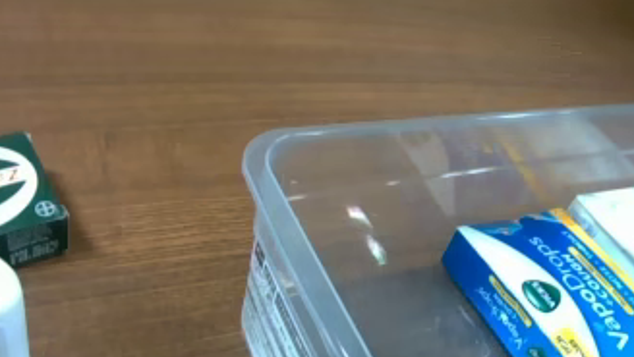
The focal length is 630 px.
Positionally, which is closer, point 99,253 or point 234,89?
point 99,253

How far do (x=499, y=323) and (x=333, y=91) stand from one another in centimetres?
22.6

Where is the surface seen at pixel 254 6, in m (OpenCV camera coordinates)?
(-0.051, -0.144, 0.535)

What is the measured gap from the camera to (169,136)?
382 mm

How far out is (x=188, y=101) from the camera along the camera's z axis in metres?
0.414

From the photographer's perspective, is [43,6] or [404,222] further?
[43,6]

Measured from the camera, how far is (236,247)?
32.4 cm

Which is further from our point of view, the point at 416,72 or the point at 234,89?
the point at 416,72

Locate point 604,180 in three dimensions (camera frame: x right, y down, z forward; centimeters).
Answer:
(17.0, 0.1, 35.7)

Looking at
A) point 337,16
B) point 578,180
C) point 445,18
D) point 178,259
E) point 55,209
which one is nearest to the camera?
point 55,209

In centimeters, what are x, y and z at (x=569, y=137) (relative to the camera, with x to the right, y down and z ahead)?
(13.2, -2.1, 31.8)

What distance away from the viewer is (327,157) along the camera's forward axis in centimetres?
26.1

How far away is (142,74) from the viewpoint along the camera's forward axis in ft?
1.393

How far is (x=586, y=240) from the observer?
0.332 meters

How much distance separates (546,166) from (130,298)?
0.217 meters

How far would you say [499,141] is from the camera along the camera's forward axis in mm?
300

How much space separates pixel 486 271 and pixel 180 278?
0.147m

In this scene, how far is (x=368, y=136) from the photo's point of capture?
0.263 meters

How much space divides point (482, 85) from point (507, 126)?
0.799 ft

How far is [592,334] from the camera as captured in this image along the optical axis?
278 millimetres

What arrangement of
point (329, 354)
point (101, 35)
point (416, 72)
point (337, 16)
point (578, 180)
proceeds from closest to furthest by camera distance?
point (329, 354), point (578, 180), point (101, 35), point (416, 72), point (337, 16)

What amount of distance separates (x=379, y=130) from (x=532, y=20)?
18.72 inches

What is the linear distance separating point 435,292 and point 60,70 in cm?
26.9
